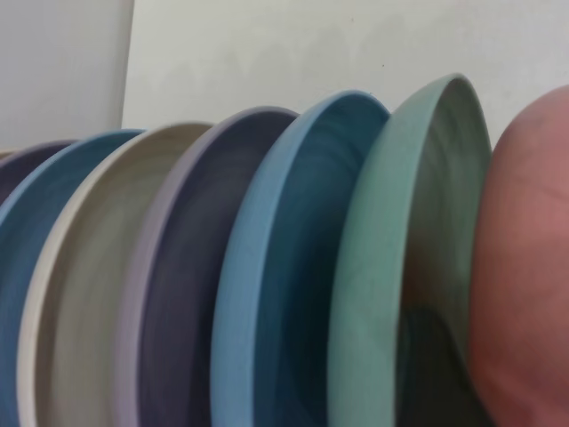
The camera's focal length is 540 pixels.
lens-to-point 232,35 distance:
399 mm
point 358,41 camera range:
360 mm
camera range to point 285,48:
381 mm
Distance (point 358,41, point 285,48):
53 mm
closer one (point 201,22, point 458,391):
point 458,391
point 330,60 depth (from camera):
367 mm
